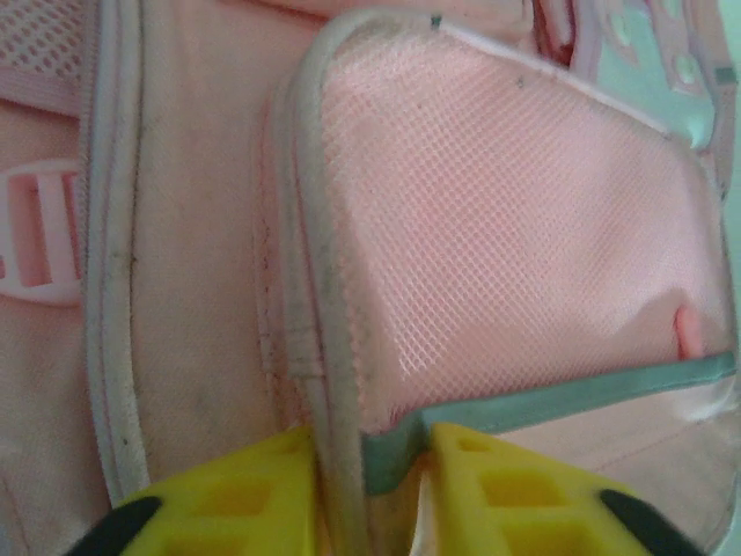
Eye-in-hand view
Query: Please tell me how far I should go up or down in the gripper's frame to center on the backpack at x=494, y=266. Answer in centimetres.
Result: up: 2.1 cm
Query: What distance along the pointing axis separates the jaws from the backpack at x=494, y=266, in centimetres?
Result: approx. 4.1 cm
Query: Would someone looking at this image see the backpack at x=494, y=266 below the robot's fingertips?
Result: no
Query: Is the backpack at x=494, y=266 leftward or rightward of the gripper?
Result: right
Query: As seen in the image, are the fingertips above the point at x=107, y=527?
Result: yes
